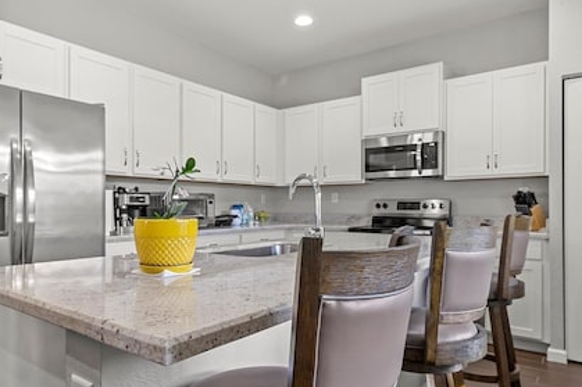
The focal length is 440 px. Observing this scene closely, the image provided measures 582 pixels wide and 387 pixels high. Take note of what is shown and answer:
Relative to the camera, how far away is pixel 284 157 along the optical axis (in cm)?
537

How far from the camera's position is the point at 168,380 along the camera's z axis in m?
1.00

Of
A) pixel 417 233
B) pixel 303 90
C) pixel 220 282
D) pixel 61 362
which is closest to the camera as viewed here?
pixel 61 362

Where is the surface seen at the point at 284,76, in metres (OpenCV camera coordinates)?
(-0.11, -1.52, 5.90)

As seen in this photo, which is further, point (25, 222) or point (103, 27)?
point (103, 27)

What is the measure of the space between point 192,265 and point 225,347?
11.6 inches

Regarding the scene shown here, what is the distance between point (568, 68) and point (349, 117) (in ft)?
6.37

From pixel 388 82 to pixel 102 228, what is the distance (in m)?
3.19

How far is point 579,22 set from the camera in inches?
139

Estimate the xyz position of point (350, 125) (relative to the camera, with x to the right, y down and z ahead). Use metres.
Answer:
(0.62, -0.72, 4.88)

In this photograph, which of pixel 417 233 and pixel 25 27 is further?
pixel 417 233

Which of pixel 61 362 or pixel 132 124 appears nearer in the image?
pixel 61 362

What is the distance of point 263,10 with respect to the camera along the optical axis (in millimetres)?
4026

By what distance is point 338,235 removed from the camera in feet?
9.71

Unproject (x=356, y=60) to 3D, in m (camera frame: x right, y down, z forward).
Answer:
(0.72, -1.51, 5.25)

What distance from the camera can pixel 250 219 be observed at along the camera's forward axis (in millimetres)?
4949

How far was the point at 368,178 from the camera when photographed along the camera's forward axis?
15.5 ft

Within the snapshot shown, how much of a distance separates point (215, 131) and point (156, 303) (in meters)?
3.71

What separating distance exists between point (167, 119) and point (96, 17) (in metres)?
1.06

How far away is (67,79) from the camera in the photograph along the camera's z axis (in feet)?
10.0

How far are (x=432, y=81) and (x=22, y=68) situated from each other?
3457 millimetres

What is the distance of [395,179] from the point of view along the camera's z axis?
4.83m

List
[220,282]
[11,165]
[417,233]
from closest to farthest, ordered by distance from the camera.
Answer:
[220,282], [11,165], [417,233]
